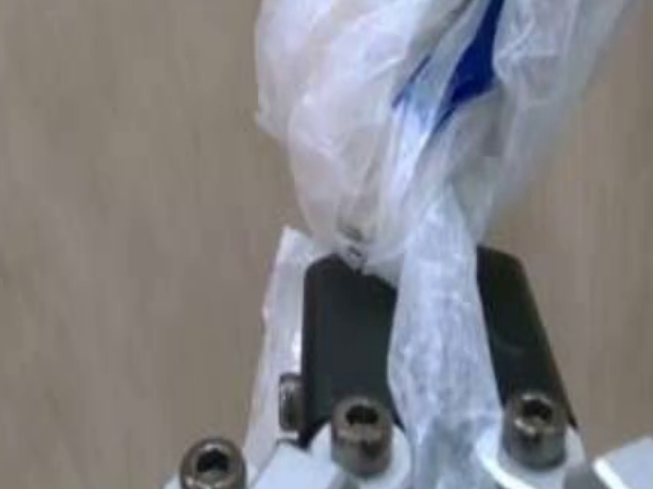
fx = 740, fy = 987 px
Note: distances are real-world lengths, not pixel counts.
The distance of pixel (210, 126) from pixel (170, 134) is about 0.023 meters.
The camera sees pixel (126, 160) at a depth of 0.381 meters.
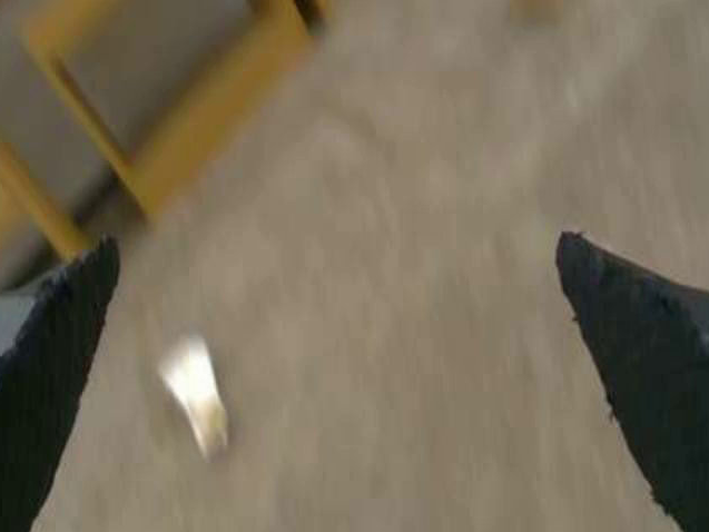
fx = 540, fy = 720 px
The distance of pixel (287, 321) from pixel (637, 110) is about 0.543 meters.
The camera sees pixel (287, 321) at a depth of 0.886 meters.
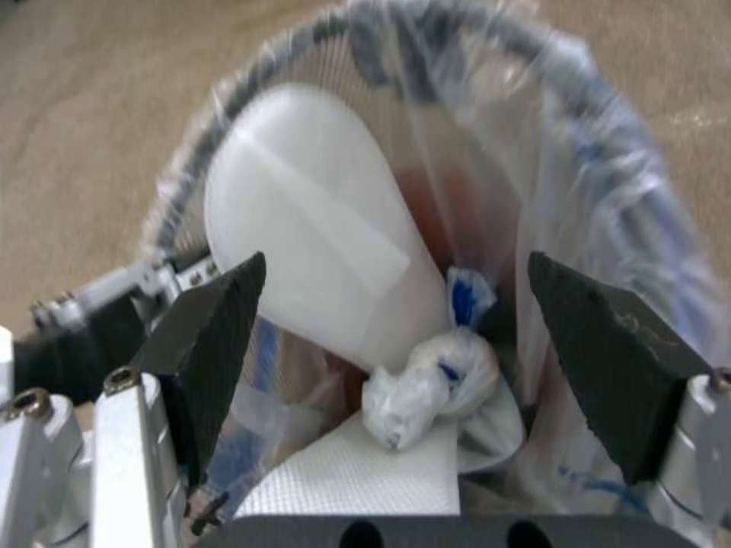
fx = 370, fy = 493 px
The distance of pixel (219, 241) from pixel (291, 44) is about 0.092 meters.
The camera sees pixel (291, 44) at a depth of 0.208 meters.
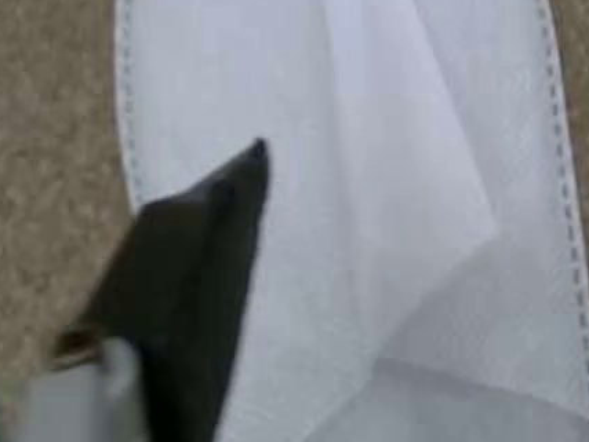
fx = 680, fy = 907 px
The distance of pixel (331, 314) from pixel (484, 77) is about 0.056 meters.
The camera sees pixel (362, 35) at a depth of 0.168 meters.
